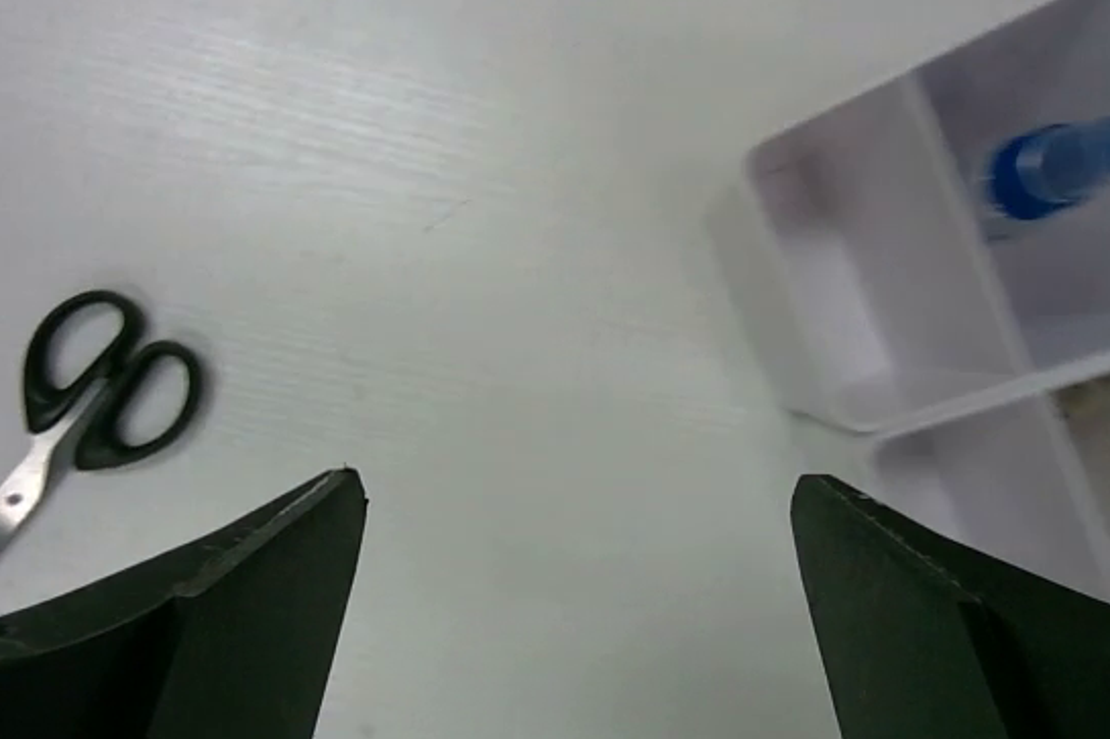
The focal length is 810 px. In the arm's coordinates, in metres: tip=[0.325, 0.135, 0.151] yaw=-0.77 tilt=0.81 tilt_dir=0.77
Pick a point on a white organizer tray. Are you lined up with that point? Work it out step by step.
White organizer tray: pixel (891, 320)
Spot straight below the gripper: (567, 412)
Error right in the picture ≈ 0.119 m
Error up in the picture ≈ 0.034 m
Picture right, in the arm's axes = (cos(yaw), sin(yaw)) = (cos(-0.77), sin(-0.77)) = (0.718, -0.696)
Picture up, in the arm's axes = (-sin(yaw), cos(yaw)) = (0.696, 0.718)
Move = error right × picture right + error up × picture up = 0.119 × (0.718, -0.696) + 0.034 × (0.696, 0.718) = (0.109, -0.058) m
Target = tip + move = (0.325, 0.135) + (0.109, -0.058) = (0.434, 0.077) m
Length of the move = √(0.109² + (-0.058)²) = 0.123 m
Lined up (within 0.02 m)? 0.123 ≥ 0.02, so no
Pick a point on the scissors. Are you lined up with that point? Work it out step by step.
Scissors: pixel (80, 416)
Spot straight below the gripper: (567, 412)
Error right in the picture ≈ -0.184 m
Error up in the picture ≈ 0.000 m
Picture right, in the arm's axes = (cos(yaw), sin(yaw)) = (cos(-0.77), sin(-0.77)) = (0.718, -0.696)
Picture up, in the arm's axes = (-sin(yaw), cos(yaw)) = (0.696, 0.718)
Move = error right × picture right + error up × picture up = -0.184 × (0.718, -0.696) + 0.000 × (0.696, 0.718) = (-0.132, 0.128) m
Target = tip + move = (0.325, 0.135) + (-0.132, 0.128) = (0.193, 0.263) m
Length of the move = √((-0.132)² + 0.128²) = 0.184 m
Lined up (within 0.02 m)? 0.184 ≥ 0.02, so no
